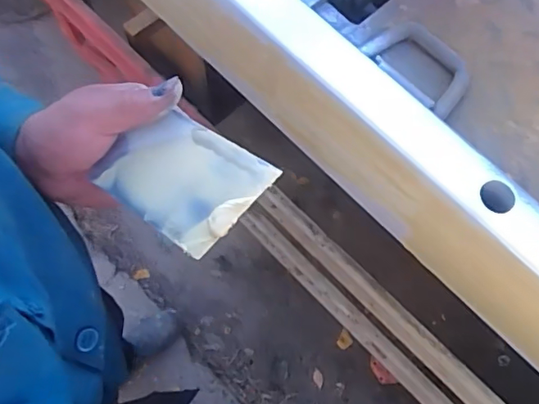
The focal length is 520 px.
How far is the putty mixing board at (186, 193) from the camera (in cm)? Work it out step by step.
Edges: (121, 135), (235, 223)
Real size ≈ 9.6 cm
Size in pixels = sqrt((235 - 121)^2 + (223 - 135)^2) = 144 px
Depth = focal length * real size / size in pixels = 520 * 9.6 / 144 = 34.7 cm
